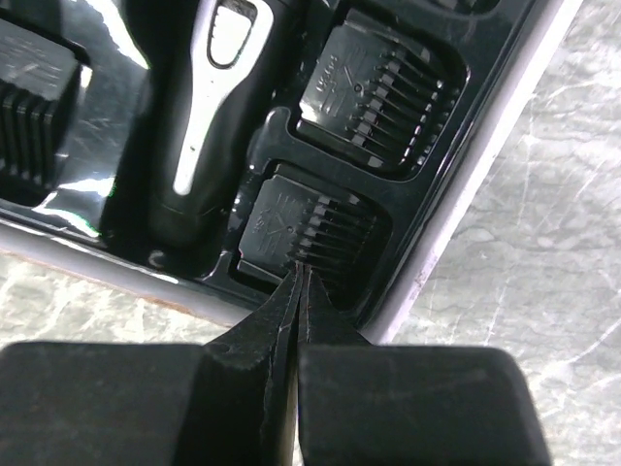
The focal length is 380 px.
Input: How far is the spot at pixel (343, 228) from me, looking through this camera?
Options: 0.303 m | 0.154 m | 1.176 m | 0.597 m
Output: 0.154 m
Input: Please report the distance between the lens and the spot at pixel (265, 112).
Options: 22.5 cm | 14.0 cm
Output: 14.0 cm
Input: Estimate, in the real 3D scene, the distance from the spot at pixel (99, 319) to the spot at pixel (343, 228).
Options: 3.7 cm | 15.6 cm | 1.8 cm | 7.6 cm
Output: 15.6 cm
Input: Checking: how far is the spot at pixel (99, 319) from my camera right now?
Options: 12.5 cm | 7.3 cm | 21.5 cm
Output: 21.5 cm
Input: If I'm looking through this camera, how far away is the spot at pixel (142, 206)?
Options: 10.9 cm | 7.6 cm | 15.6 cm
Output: 15.6 cm
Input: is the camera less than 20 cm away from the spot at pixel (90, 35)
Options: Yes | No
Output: Yes
